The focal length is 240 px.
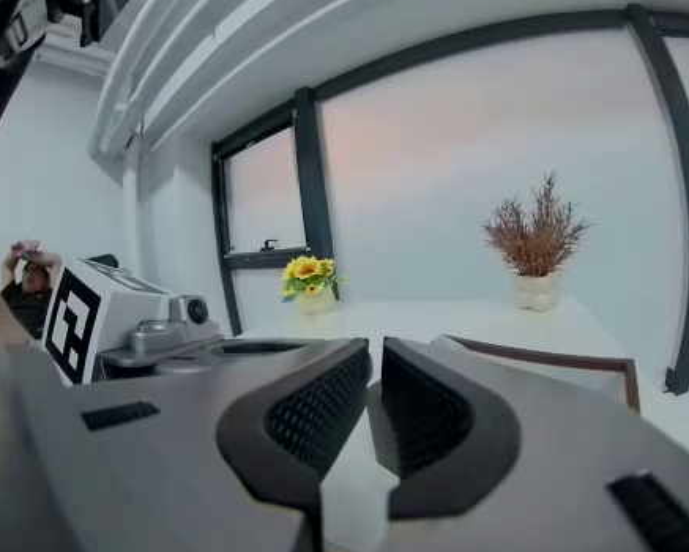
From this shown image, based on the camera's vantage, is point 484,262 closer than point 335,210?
Yes

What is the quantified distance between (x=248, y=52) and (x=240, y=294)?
1555mm

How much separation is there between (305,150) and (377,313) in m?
0.909

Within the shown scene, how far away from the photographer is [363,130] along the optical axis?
1004 millimetres

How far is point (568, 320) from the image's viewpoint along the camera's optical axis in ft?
1.177

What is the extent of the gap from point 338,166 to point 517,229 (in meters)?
0.935

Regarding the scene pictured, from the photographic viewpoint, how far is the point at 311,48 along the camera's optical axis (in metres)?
0.737

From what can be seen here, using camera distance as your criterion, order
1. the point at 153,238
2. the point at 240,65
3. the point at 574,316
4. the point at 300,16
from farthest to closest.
1. the point at 153,238
2. the point at 240,65
3. the point at 300,16
4. the point at 574,316

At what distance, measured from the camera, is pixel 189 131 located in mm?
1308

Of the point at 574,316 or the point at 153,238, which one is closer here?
the point at 574,316

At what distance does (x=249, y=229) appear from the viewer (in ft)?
5.127

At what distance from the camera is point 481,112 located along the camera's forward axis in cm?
71.7

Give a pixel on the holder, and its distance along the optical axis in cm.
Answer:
(547, 360), 18.1 cm

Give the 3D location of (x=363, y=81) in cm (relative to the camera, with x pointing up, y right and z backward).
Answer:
(94.9, 7.0, -92.5)

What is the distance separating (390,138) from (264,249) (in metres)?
1.025

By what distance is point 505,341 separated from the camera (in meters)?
0.382

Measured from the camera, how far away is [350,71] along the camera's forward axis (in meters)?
0.919

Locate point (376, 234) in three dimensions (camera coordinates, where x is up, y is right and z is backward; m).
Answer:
(0.194, 0.147, -1.099)
